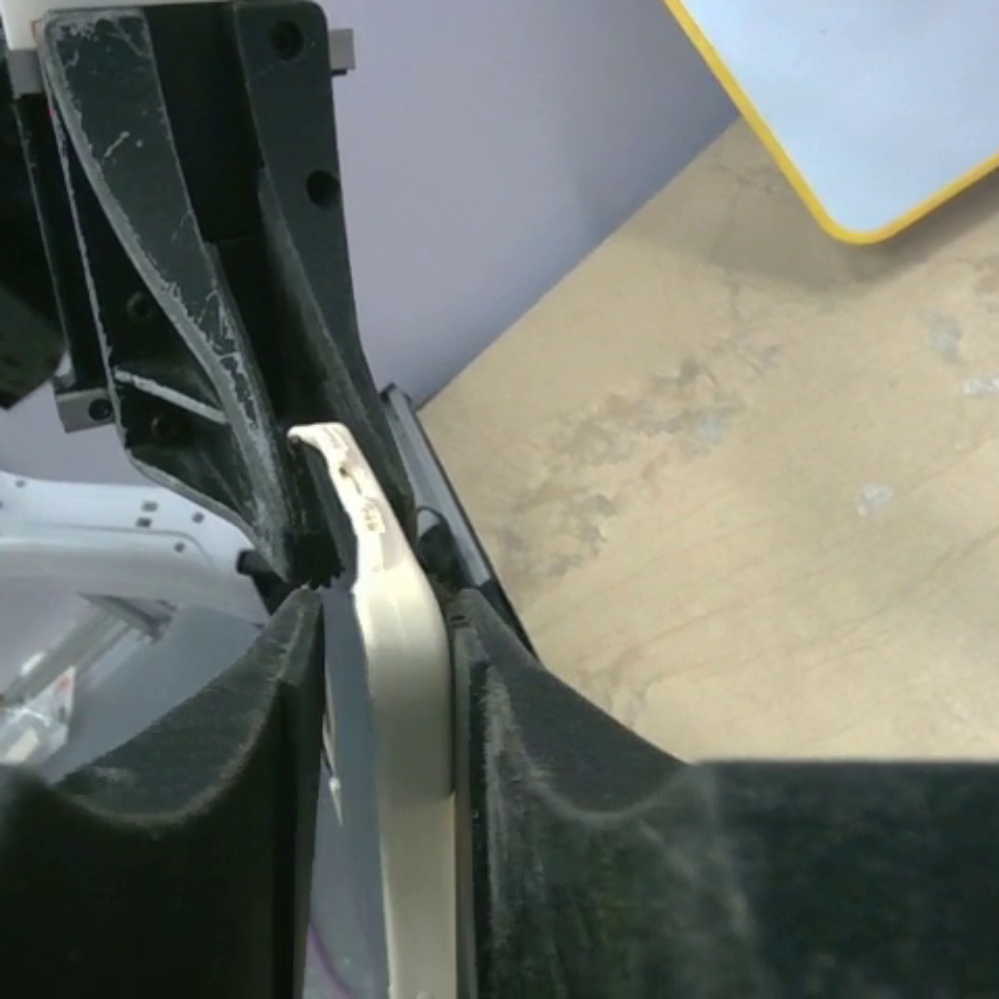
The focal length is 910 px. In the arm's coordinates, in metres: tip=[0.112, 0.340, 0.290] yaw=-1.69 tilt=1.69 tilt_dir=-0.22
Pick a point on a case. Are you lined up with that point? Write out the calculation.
Case: at (406, 667)
Spot straight below the gripper: (385, 606)
Error right in the image ≈ 0.012 m
Error up in the image ≈ -0.025 m
Image right, in the arm's axes = (cos(yaw), sin(yaw)) = (cos(-1.69), sin(-1.69)) = (-0.119, -0.993)
Image up, in the arm's axes = (-sin(yaw), cos(yaw)) = (0.993, -0.119)
Move = error right × image right + error up × image up = 0.012 × (-0.119, -0.993) + (-0.025) × (0.993, -0.119) = (-0.026, -0.009) m
Target = tip + move = (0.112, 0.340) + (-0.026, -0.009) = (0.086, 0.331) m
Length of the move = √((-0.026)² + (-0.009)²) = 0.028 m
Lined up (within 0.02 m)? 0.028 ≥ 0.02, so no
